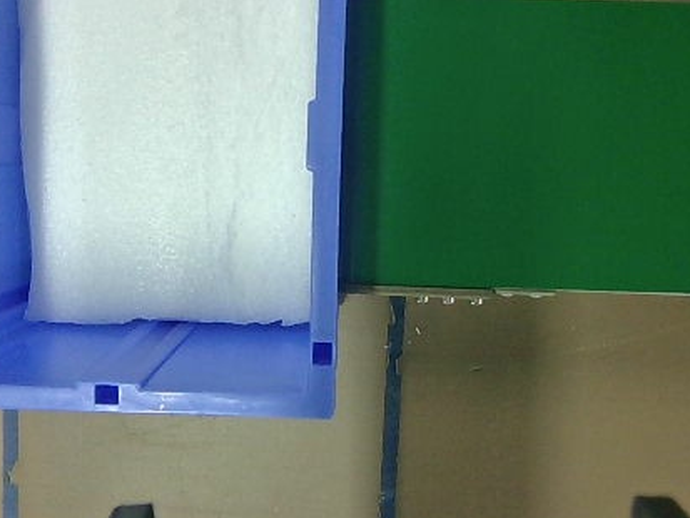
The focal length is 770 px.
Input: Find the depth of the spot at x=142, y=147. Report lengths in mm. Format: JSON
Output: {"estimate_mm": 434}
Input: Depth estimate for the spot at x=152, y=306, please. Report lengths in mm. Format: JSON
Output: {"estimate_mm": 444}
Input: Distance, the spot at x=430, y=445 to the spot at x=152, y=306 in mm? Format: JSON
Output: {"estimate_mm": 193}
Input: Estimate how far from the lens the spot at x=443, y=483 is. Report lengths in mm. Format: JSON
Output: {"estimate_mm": 494}
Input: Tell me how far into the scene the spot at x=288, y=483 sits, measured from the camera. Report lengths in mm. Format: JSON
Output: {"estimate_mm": 494}
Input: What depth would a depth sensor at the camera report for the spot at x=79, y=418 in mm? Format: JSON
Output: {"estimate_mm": 489}
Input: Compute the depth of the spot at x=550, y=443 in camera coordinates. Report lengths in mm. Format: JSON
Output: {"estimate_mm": 491}
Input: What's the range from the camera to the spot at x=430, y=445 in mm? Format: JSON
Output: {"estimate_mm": 491}
